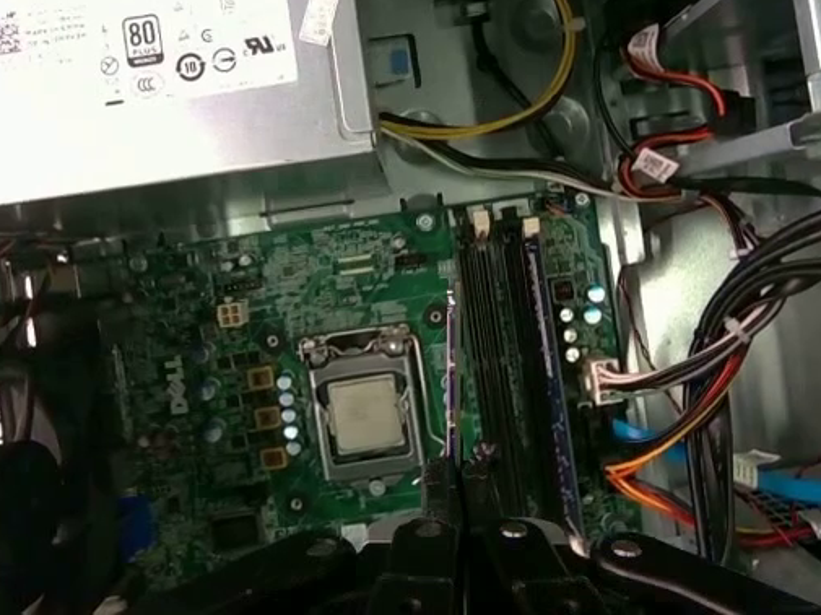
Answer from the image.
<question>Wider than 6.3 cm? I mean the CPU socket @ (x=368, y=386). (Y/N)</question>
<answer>N</answer>
